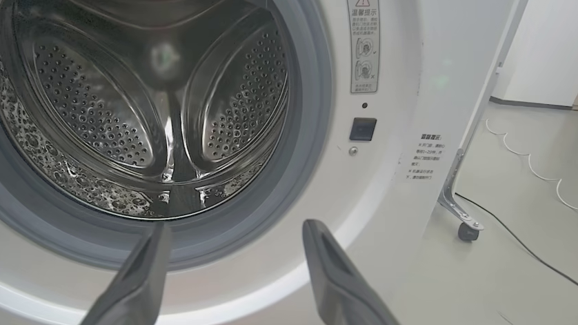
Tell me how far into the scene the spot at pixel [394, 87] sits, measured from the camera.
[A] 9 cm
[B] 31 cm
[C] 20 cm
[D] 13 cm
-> B
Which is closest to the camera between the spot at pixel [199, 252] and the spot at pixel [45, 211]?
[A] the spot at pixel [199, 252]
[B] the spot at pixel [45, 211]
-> B
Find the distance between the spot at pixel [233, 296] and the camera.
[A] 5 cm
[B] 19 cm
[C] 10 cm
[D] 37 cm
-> D
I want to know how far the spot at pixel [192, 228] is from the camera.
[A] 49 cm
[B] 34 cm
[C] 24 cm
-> B
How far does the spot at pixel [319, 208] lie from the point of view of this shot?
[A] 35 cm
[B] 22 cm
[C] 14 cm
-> A
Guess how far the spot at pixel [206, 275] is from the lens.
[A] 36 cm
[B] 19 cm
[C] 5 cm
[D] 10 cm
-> A
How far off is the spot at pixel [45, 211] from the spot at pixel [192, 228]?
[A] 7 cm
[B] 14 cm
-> B
